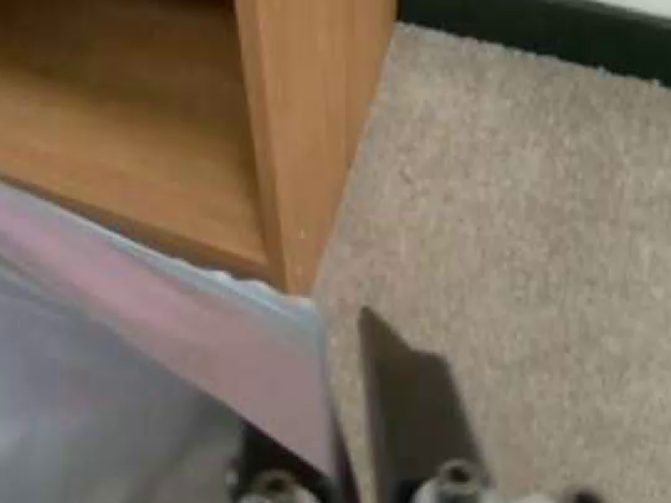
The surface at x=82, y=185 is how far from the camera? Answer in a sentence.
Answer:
Judging by eye, the surface at x=82, y=185 is 496 mm from the camera.
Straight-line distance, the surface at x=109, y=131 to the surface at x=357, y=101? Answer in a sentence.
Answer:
As the crow flies, the surface at x=109, y=131 to the surface at x=357, y=101 is 223 mm.
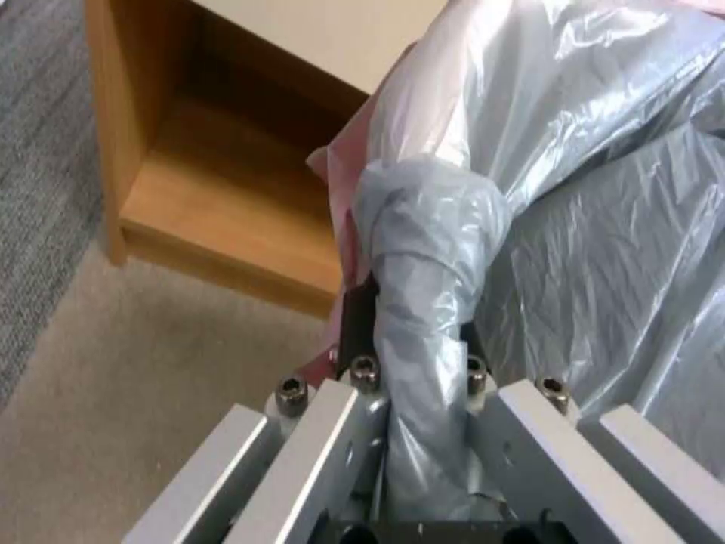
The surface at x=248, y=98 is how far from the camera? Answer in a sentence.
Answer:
Judging by eye, the surface at x=248, y=98 is 566 mm from the camera.
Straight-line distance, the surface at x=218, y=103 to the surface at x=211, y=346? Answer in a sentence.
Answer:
As the crow flies, the surface at x=218, y=103 to the surface at x=211, y=346 is 265 mm.
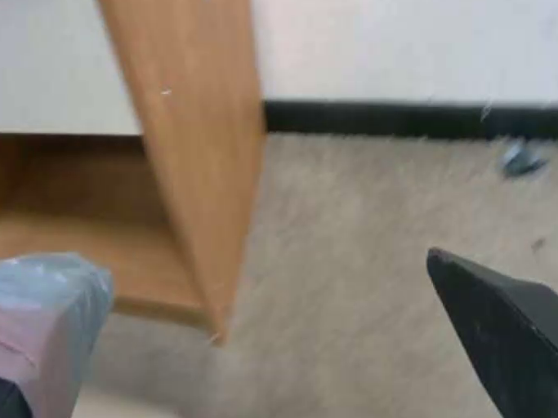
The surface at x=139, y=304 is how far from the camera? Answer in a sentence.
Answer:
Judging by eye, the surface at x=139, y=304 is 537 mm from the camera.
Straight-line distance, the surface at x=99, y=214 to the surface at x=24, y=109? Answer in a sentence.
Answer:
As the crow flies, the surface at x=99, y=214 to the surface at x=24, y=109 is 279 mm.
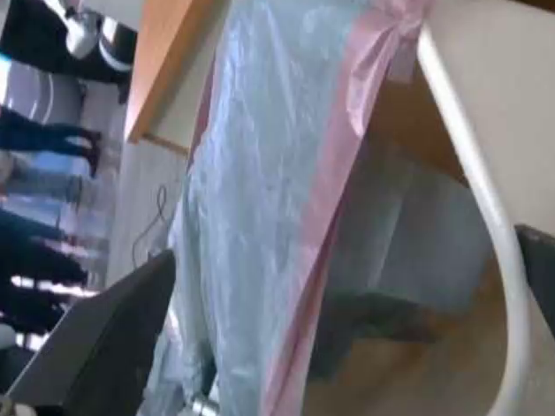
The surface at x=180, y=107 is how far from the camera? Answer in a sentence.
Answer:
Judging by eye, the surface at x=180, y=107 is 486 mm from the camera.
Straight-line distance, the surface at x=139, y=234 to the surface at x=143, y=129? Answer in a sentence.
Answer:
As the crow flies, the surface at x=139, y=234 to the surface at x=143, y=129 is 1714 mm.
